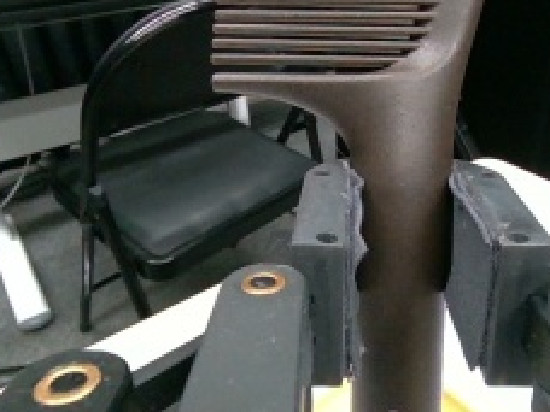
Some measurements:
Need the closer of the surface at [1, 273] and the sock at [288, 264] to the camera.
No sock in view, so I can't say.
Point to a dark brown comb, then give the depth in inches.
[401, 157], 3.7 inches
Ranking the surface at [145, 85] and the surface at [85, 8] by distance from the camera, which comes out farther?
My answer is the surface at [85, 8].
